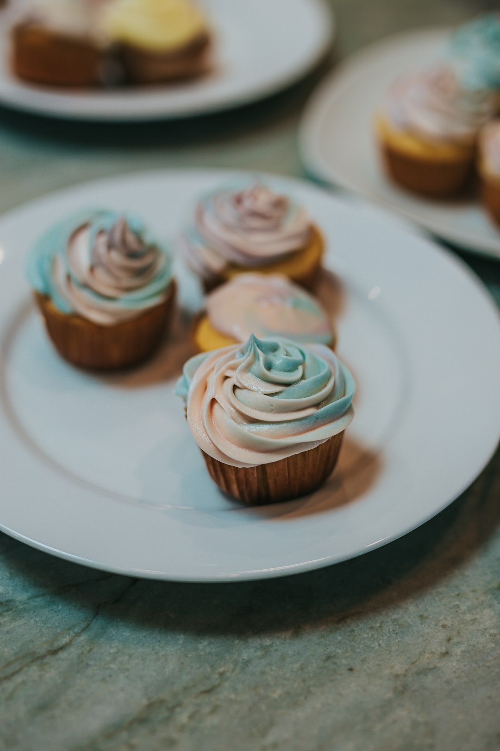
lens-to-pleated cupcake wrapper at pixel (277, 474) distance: 48.6 centimeters
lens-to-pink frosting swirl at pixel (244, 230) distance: 60.5 centimeters
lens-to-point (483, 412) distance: 53.0 centimeters
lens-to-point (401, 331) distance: 59.4 centimeters
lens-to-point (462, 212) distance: 72.0 centimeters
